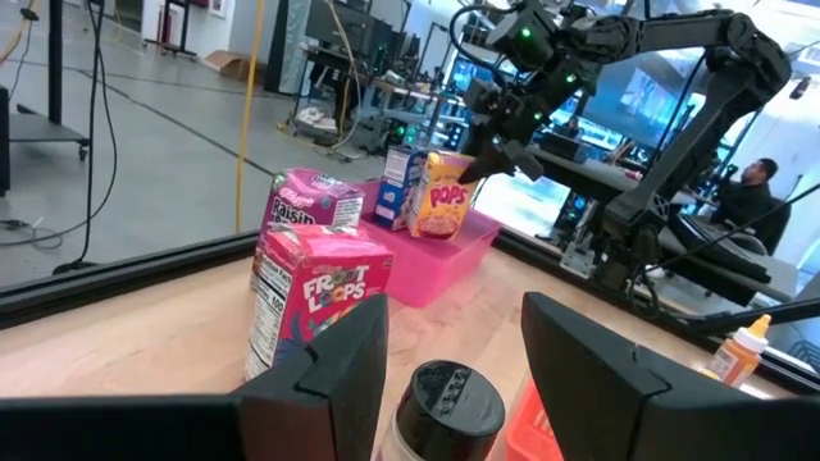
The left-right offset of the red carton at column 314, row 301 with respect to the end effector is 2.8 in to the left.
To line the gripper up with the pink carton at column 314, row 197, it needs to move 3.6 in to the left.
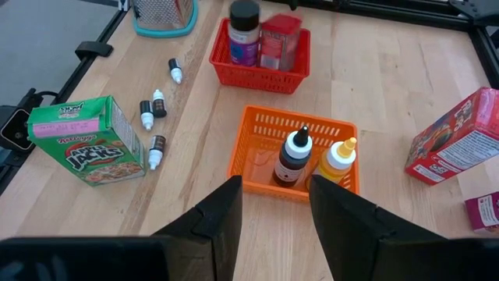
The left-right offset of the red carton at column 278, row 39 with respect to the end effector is 1.2 in to the right.
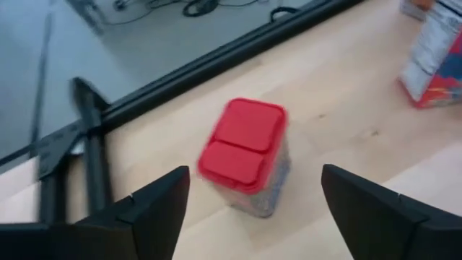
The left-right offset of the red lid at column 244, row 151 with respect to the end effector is 0.1 in to the left.
